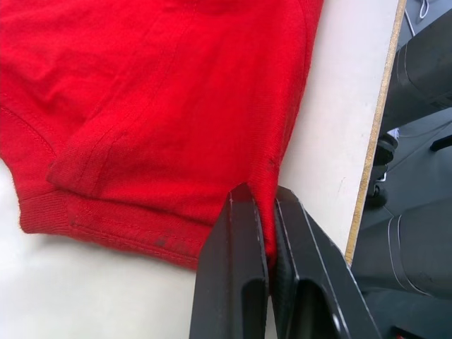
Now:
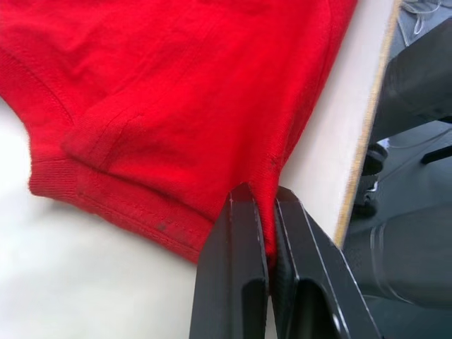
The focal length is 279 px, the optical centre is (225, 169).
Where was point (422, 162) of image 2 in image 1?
[432, 149]
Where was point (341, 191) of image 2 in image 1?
moved
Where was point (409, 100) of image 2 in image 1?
[421, 91]
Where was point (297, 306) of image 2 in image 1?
on the gripper
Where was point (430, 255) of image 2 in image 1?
[450, 256]
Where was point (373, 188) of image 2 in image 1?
[383, 178]
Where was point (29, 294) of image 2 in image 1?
out of view
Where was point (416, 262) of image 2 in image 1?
[434, 263]
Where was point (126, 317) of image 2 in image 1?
out of view
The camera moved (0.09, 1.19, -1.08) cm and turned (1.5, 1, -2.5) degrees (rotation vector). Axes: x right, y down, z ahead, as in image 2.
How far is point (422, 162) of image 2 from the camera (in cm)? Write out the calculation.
In image 1: (432, 149)
Lens distortion: small
Without the rotation = (432, 149) rotated by (-1.5, -1, 2.5) degrees = (425, 165)
Shift in x = 425 - 422 = 3 px, too small to triangulate
Depth by eye: about 87.1 cm
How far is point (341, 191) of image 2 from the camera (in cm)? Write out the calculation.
In image 1: it moved, so can't triangulate
Depth by eye: about 10.5 cm
